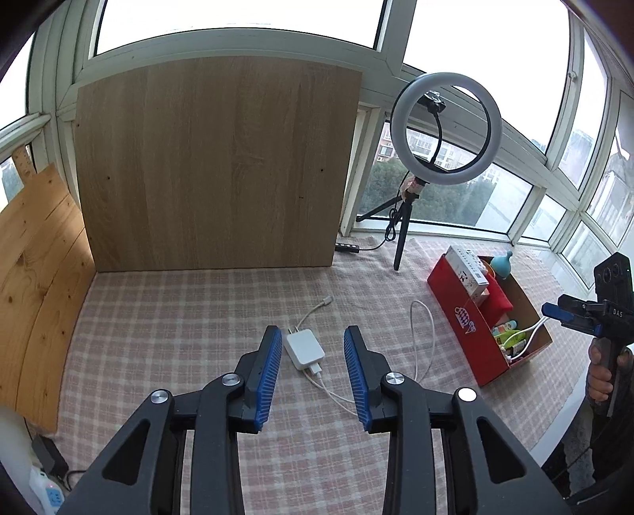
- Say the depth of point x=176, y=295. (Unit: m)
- 0.407 m
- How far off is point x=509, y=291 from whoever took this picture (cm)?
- 51.2 cm
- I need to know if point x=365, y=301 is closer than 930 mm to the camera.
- yes
